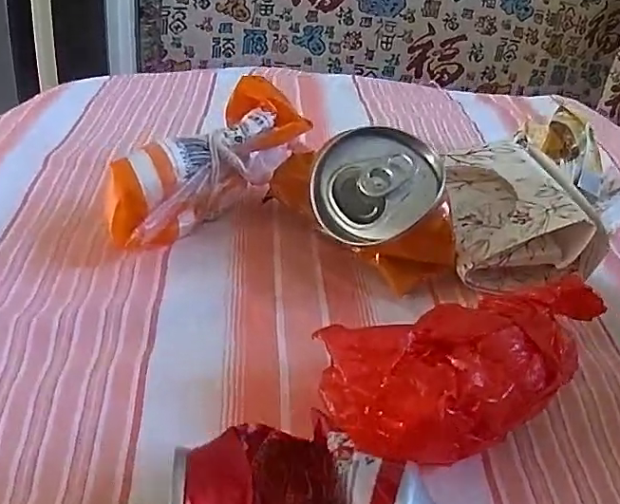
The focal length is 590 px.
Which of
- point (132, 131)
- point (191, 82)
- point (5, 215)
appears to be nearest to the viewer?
point (5, 215)

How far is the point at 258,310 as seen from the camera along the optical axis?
0.725 ft

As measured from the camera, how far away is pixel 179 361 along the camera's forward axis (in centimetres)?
19.5

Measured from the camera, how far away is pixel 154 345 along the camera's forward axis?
0.659 ft

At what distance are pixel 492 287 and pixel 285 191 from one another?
101 millimetres

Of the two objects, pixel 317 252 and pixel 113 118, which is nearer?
pixel 317 252

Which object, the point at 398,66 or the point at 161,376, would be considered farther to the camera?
the point at 398,66

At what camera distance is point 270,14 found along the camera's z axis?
1.000 metres

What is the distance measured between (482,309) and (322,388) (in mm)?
59

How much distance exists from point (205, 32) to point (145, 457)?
0.974 metres

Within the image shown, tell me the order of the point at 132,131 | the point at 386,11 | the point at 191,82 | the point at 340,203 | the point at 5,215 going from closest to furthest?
1. the point at 340,203
2. the point at 5,215
3. the point at 132,131
4. the point at 191,82
5. the point at 386,11

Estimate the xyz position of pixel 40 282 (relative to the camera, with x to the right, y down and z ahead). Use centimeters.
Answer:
(-11.4, 0.8, 22.9)

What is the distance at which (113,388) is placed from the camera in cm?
18.4

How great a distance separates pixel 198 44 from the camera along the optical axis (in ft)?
3.331

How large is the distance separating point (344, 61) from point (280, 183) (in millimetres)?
874

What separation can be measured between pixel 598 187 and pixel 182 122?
0.833 feet

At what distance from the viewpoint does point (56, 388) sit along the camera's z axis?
0.599 ft

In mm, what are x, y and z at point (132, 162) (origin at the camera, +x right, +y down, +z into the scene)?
(-73, -40, 234)

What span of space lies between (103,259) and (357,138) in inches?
4.69

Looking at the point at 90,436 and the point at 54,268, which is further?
the point at 54,268

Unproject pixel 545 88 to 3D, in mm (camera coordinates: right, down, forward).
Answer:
(495, -374, 1152)

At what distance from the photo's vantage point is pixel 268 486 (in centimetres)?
9.6

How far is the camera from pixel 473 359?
0.526 feet
